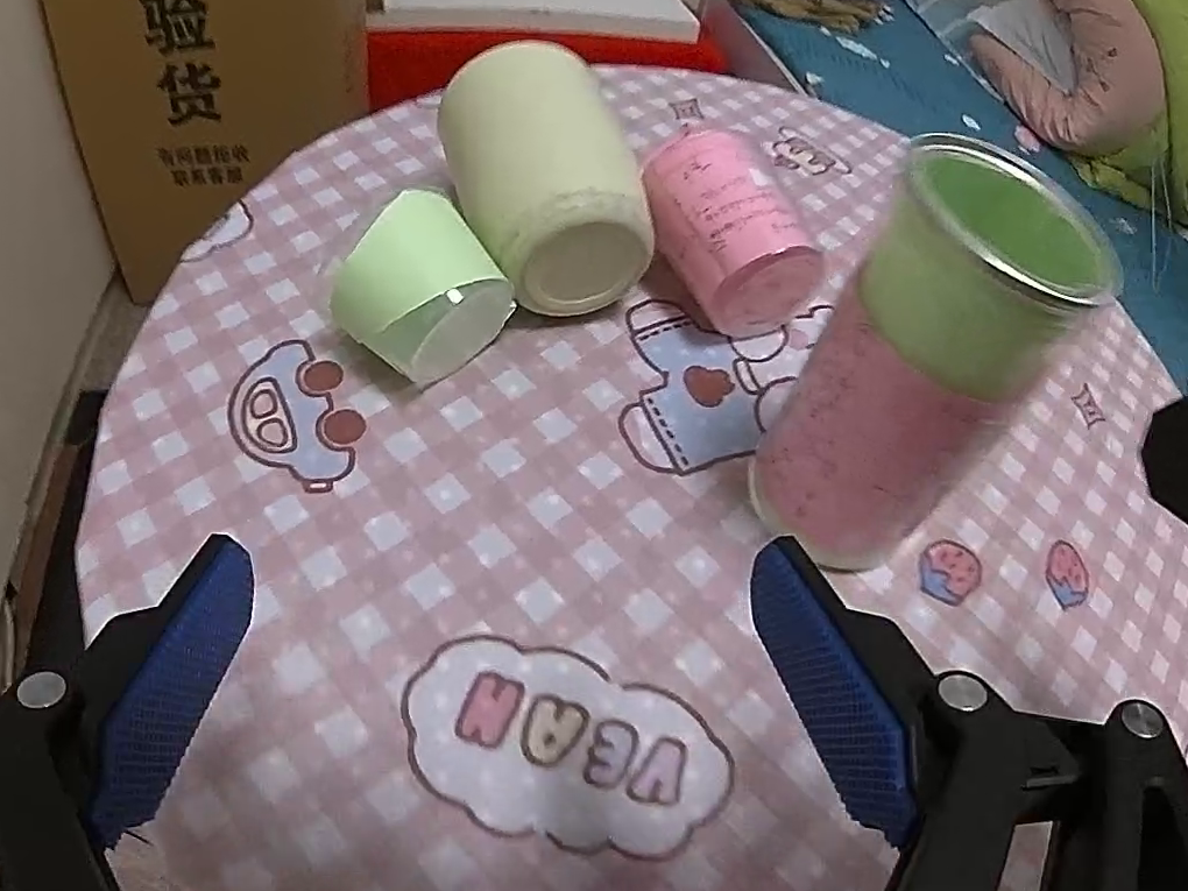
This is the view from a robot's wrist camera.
If the pink cup @ column 736, row 244 drifted to the left in the image and the tall cup @ column 982, row 266 didn't move, would the two get closer horizontally?
=> no
Which way does the pink cup @ column 736, row 244 slide in the picture if it's pulled toward the tall cup @ column 982, row 266, left or right?
=> right
